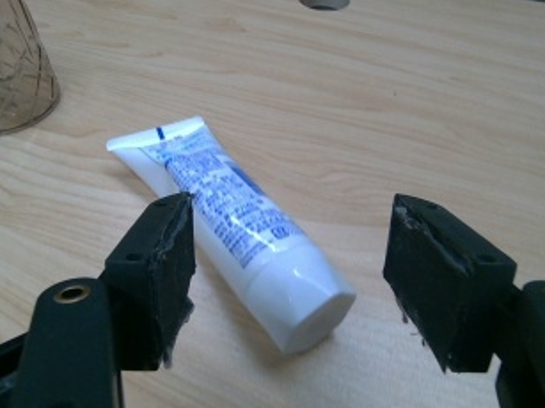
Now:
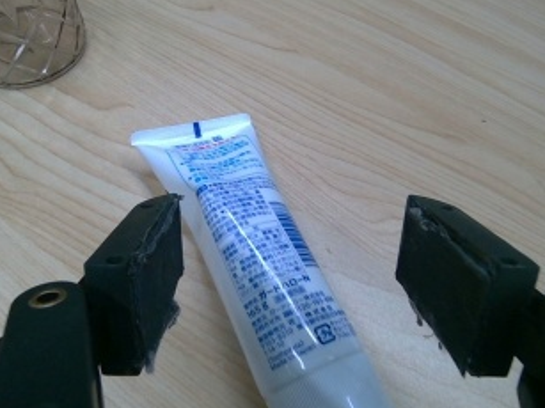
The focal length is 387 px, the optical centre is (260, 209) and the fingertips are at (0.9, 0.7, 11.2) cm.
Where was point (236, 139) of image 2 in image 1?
[195, 136]
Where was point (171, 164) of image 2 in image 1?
[142, 155]
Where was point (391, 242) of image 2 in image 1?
[335, 188]
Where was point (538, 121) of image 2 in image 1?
[438, 87]
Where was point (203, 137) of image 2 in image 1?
[166, 138]
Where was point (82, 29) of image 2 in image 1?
[56, 81]
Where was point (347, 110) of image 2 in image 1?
[282, 104]
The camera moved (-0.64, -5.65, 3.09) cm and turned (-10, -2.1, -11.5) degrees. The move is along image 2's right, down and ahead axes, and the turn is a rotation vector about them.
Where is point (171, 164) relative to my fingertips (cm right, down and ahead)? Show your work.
Match in image 1: (142, 155)
Lens distortion: small
Without the rotation = (142, 155) rotated by (10, 2.1, 11.5) degrees = (173, 63)
Shift in y = 63 - 164 = -101 px
Pixels from centre = 63 - 209 = -146 px
Depth = (focal length * move down - pixels from centre * move ahead) / shift = (387 * (-5.65) - (-146) * 3.09) / (-101) = (-2186.55 - (-451.14)) / (-101) = -1735.41 / (-101) = 17.2 cm
Right of the camera = (x - centre x) * depth / focal length = (171 - 260) * 17.2 / 387 = -4.0 cm
Down from the camera = (y - centre y) * depth / focal length = (164 - 209) * 17.2 / 387 = -2.0 cm
From the fingertips = (right, down, depth) - fingertips = (-4.0, -2.0, 17.2) - (0.9, 0.7, 11.2) = (-4.9, -2.7, 6.0) cm
Would the fingertips close on that exact spot? no
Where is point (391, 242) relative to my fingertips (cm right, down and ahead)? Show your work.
Match in image 1: (335, 188)
Lens distortion: small
Without the rotation = (335, 188) rotated by (10, 2.1, 11.5) degrees = (361, 136)
Shift in y = 136 - 242 = -106 px
Pixels from centre = 136 - 209 = -73 px
Depth = (focal length * move down - pixels from centre * move ahead) / shift = (387 * (-5.65) - (-73) * 3.09) / (-106) = (-2186.55 - (-225.57)) / (-106) = -1960.98 / (-106) = 18.5 cm
Right of the camera = (x - centre x) * depth / focal length = (391 - 260) * 18.5 / 387 = 6.3 cm
Down from the camera = (y - centre y) * depth / focal length = (242 - 209) * 18.5 / 387 = 1.6 cm
From the fingertips = (right, down, depth) - fingertips = (6.3, 1.6, 18.5) - (0.9, 0.7, 11.2) = (5.4, 0.9, 7.3) cm
Would the fingertips close on that exact spot? no
